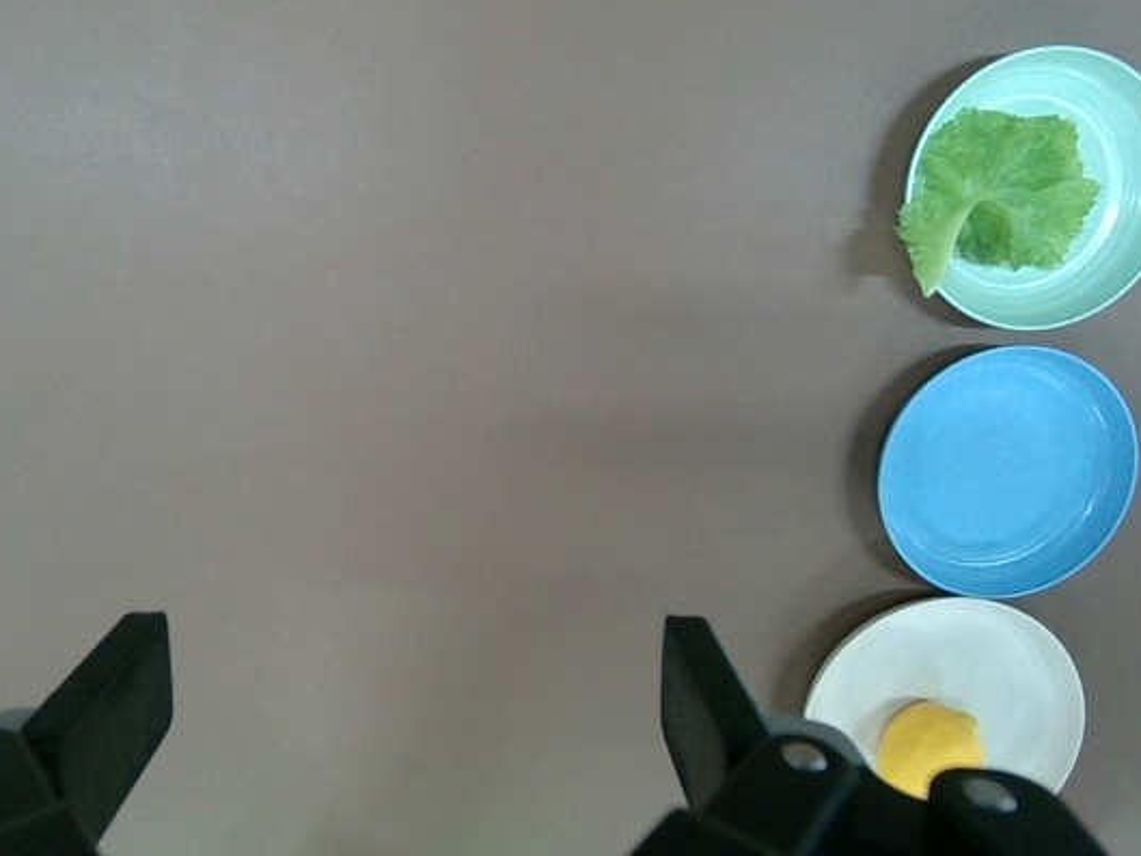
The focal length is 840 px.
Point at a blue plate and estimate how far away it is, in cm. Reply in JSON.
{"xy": [1010, 458], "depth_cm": 64.3}
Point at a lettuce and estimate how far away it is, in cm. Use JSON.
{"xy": [1006, 197], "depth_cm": 59.1}
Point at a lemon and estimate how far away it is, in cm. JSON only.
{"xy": [928, 738], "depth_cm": 64.2}
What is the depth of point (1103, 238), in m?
0.607
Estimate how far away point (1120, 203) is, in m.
0.602
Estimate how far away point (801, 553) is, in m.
0.658
